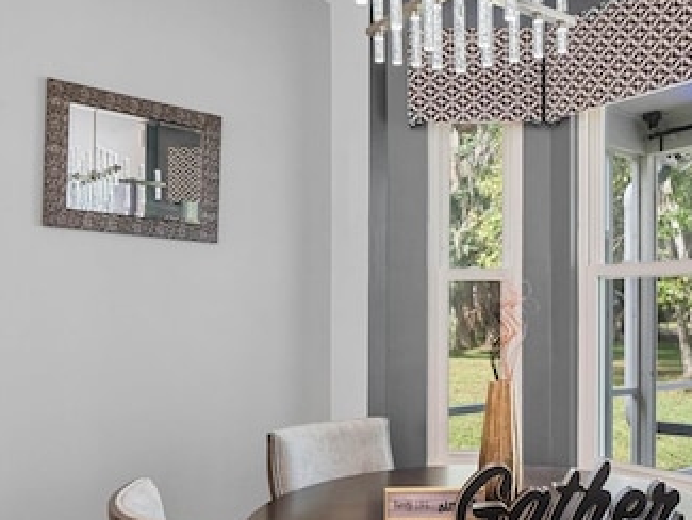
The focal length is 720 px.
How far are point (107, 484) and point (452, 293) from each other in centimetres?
159

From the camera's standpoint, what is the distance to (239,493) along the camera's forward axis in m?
3.13

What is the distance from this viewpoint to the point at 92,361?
9.35 feet

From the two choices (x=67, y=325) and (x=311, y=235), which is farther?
(x=311, y=235)

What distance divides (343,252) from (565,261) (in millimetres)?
1023

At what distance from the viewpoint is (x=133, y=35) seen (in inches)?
118

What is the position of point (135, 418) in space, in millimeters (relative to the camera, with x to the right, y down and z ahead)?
(-795, 621, 2919)

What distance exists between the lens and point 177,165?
3.05m

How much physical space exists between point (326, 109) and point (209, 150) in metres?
0.61

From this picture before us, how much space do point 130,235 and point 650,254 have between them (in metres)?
2.05

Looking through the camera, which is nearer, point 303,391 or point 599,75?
point 599,75

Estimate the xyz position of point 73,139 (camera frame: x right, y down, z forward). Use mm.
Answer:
(-963, -427, 2861)

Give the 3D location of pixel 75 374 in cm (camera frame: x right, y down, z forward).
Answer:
(-97, 43, 282)

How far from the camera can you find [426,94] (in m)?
3.17

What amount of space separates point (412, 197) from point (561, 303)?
2.75ft

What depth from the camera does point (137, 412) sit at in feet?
9.60

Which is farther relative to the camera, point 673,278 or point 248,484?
point 248,484

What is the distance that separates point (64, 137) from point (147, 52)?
483 mm

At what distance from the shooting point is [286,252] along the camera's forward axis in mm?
3311

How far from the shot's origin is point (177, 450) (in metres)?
3.00

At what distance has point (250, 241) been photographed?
3.22 m
